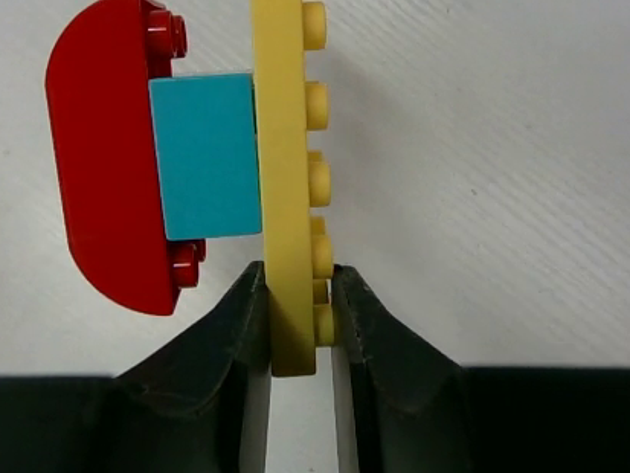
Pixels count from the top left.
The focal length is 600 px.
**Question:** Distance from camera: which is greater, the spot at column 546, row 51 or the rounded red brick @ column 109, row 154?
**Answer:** spot at column 546, row 51

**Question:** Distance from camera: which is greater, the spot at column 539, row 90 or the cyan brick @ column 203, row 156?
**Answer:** spot at column 539, row 90

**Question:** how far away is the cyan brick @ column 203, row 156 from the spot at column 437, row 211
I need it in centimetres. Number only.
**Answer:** 9.6

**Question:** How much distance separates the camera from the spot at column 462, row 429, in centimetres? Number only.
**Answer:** 3.4

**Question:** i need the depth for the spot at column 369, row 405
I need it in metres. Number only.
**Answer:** 0.066

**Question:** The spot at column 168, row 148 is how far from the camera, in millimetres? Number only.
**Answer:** 114

